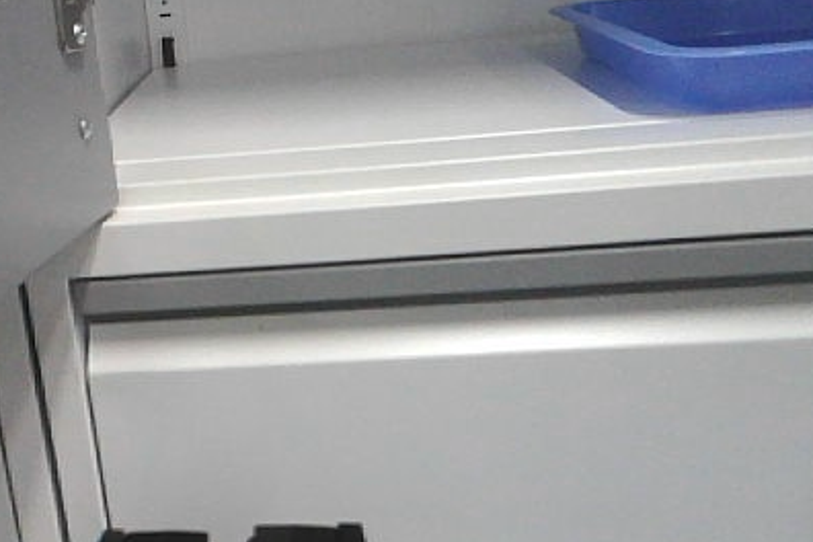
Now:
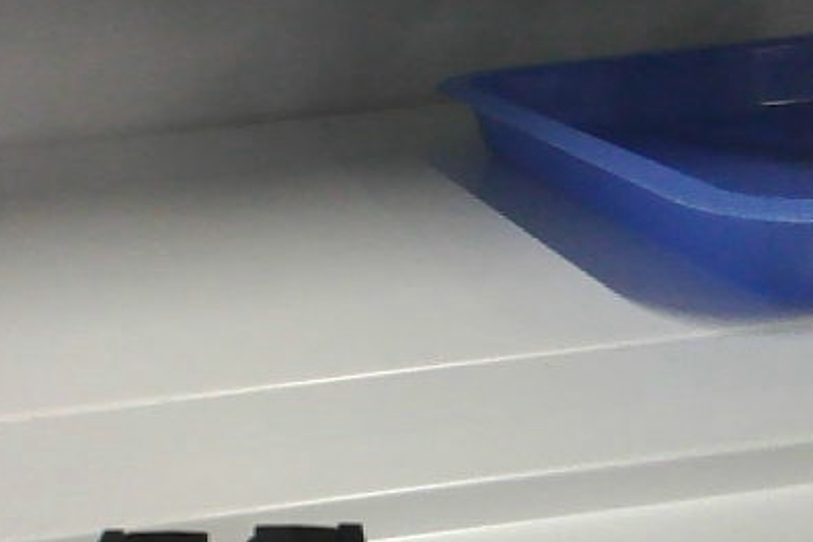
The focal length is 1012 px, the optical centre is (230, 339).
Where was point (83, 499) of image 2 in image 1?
[330, 170]
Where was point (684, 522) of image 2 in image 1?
[606, 179]
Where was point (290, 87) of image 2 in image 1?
[455, 19]
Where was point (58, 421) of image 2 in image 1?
[314, 152]
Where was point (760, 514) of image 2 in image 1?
[643, 177]
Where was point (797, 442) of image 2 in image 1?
[670, 150]
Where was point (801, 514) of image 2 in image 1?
[662, 176]
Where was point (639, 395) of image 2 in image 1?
[607, 140]
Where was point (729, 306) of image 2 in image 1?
[678, 113]
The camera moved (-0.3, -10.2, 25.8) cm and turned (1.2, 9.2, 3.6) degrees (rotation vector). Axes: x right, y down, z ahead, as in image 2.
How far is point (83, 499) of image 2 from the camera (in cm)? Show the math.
Same point in image 1: (330, 170)
Lens distortion: small
Without the rotation = (330, 170) rotated by (-1.2, -9.2, -3.6) degrees = (157, 191)
Shift in y = 191 - 499 = -308 px
Pixels from centre = 191 - 339 = -148 px
Depth = (focal length * move down - pixels from centre * move ahead) / shift = (1012 * (-10.2) - (-148) * 25.8) / (-308) = (-10322.4 - (-3818.4)) / (-308) = -6504 / (-308) = 21.1 cm
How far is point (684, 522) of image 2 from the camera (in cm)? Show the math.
Same point in image 1: (606, 179)
Lens distortion: small
Without the rotation = (606, 179) rotated by (-1.2, -9.2, -3.6) degrees = (420, 190)
Shift in y = 190 - 522 = -332 px
Pixels from centre = 190 - 339 = -149 px
Depth = (focal length * move down - pixels from centre * move ahead) / shift = (1012 * (-10.2) - (-149) * 25.8) / (-332) = (-10322.4 - (-3844.2)) / (-332) = -6478.2 / (-332) = 19.5 cm
